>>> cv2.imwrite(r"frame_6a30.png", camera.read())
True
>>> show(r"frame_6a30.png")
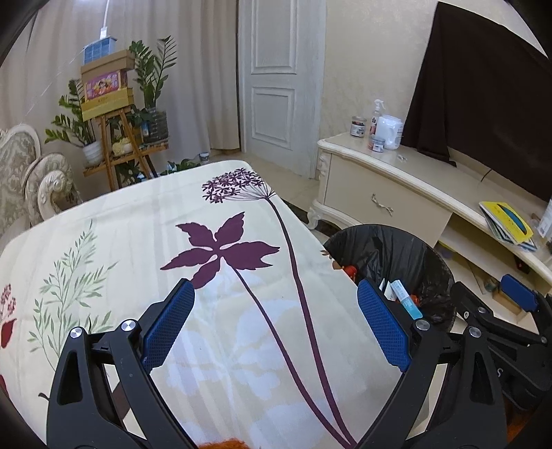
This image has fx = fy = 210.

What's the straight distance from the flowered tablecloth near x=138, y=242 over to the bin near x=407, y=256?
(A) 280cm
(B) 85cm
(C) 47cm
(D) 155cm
C
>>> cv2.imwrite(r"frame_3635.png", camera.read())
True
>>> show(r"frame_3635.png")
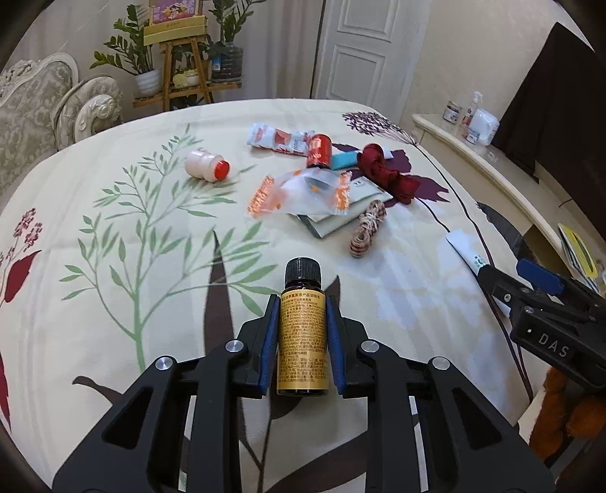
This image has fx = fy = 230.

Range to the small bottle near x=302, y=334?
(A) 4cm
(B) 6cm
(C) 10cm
C
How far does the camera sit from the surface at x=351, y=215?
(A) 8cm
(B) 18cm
B
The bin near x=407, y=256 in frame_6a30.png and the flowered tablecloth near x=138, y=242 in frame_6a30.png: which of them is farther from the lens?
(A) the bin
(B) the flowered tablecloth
A
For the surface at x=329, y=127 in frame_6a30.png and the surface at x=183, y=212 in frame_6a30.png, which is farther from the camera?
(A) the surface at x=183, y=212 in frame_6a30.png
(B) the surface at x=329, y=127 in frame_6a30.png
B
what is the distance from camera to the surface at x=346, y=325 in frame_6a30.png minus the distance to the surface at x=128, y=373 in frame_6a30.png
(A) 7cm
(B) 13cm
B
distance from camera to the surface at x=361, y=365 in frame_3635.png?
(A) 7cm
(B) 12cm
A
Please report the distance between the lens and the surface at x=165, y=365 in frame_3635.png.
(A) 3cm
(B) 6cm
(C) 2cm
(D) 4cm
B
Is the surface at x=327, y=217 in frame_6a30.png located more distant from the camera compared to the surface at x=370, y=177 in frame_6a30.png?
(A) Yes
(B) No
A
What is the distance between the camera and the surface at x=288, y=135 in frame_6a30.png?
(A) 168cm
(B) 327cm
A
